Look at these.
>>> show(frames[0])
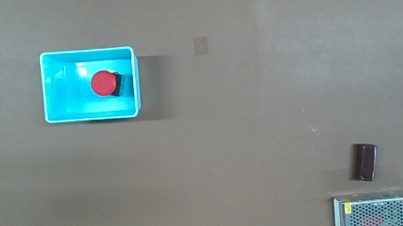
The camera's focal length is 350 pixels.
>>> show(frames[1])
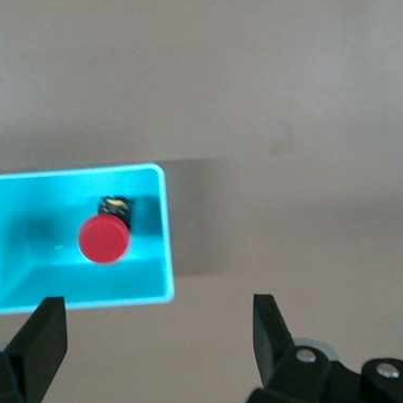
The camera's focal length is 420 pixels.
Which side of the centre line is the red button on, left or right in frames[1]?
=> Left.
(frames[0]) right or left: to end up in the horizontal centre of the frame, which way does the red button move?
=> Right.
